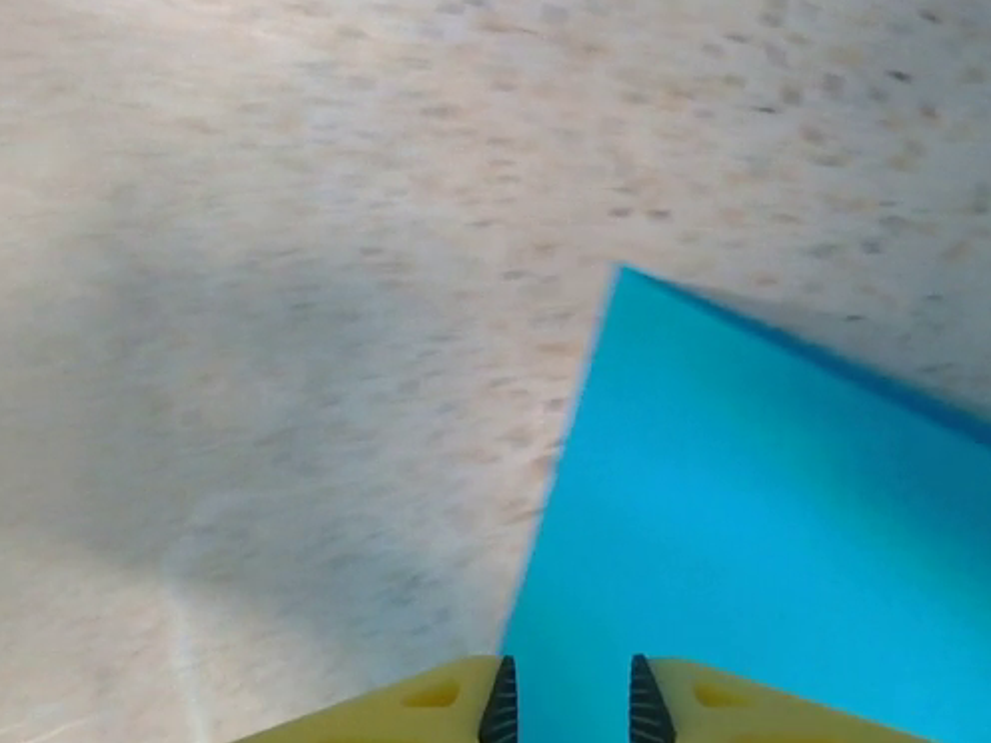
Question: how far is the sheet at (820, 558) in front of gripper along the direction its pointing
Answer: About 35 millimetres along the axis.

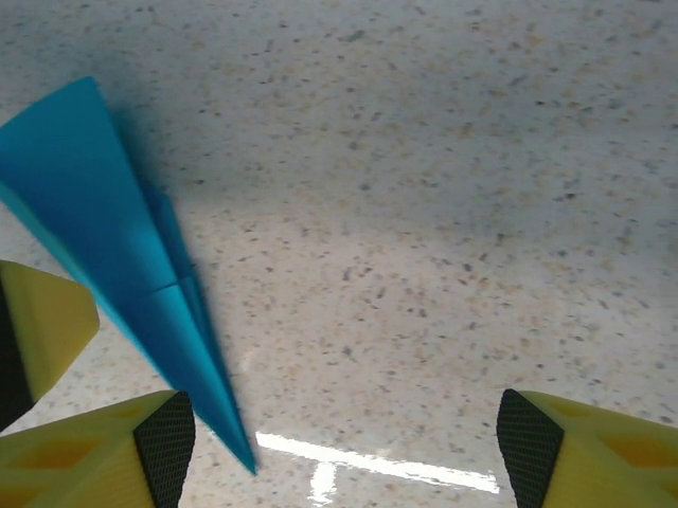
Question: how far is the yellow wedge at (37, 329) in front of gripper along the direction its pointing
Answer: About 17 millimetres along the axis.

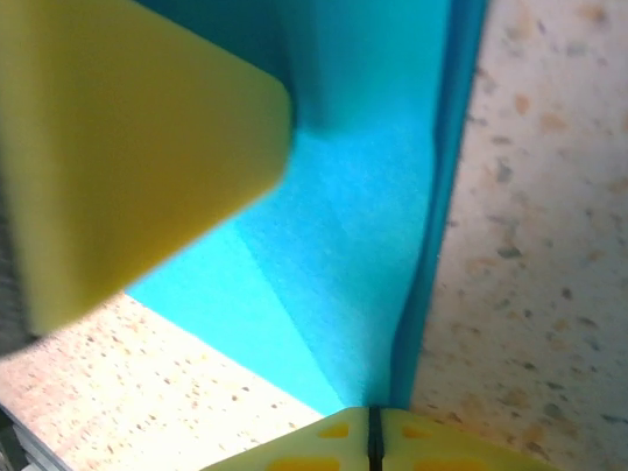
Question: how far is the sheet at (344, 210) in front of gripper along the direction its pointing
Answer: About 6 millimetres along the axis.

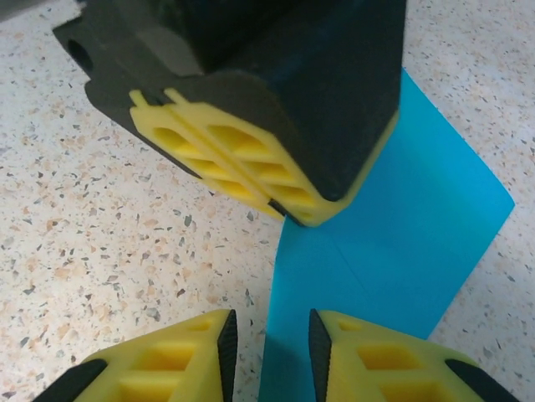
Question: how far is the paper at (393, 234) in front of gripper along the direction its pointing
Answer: About 59 millimetres along the axis.

